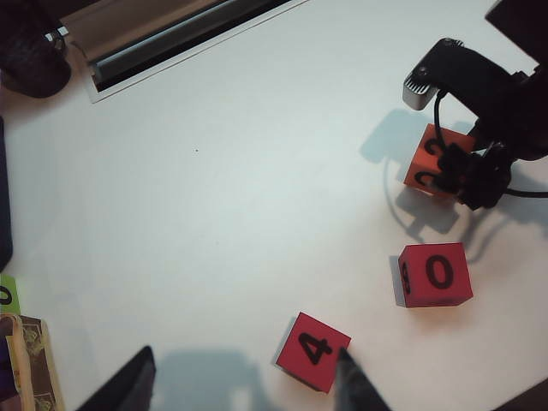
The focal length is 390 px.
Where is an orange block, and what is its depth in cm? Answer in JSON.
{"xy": [423, 167], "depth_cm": 36.5}
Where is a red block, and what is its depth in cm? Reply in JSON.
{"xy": [309, 354], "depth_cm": 34.2}
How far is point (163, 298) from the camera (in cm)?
43.2
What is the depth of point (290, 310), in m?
0.41
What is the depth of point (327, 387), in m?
0.33
